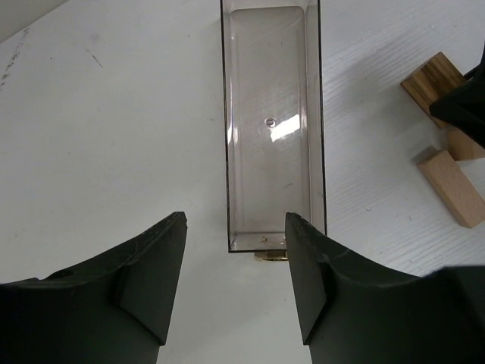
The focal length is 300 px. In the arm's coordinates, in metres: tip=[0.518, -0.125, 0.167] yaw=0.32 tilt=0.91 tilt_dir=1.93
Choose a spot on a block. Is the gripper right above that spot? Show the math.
Block: at (438, 77)
Spot straight below the gripper: (247, 205)
Offset right in the picture ≈ 0.170 m
Offset up in the picture ≈ 0.111 m
Picture right, in the arm's axes = (cos(yaw), sin(yaw)) = (cos(0.32), sin(0.32)) = (0.949, 0.315)
Picture up, in the arm's axes = (-sin(yaw), cos(yaw)) = (-0.315, 0.949)
Move = offset right × picture right + offset up × picture up = 0.170 × (0.949, 0.315) + 0.111 × (-0.315, 0.949) = (0.126, 0.159) m
Goal = tip + move = (0.518, -0.125) + (0.126, 0.159) = (0.644, 0.034) m
Length of the move = √(0.126² + 0.159²) = 0.203 m
Lined up (within 0.02 m)? 0.203 ≥ 0.02, so no
